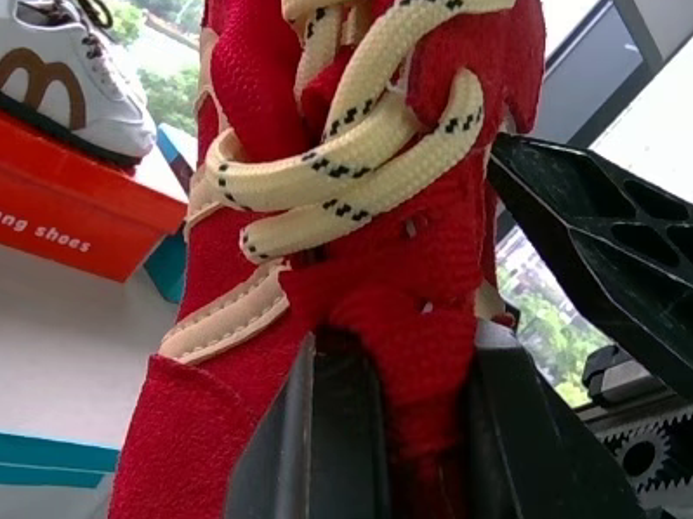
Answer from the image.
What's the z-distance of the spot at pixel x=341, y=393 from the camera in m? 0.070
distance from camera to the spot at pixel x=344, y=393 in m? 0.070
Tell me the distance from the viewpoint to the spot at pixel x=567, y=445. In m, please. 0.066
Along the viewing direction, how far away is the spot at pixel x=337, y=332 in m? 0.081
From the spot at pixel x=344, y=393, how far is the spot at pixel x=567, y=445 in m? 0.022
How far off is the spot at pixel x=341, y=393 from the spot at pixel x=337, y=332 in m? 0.012
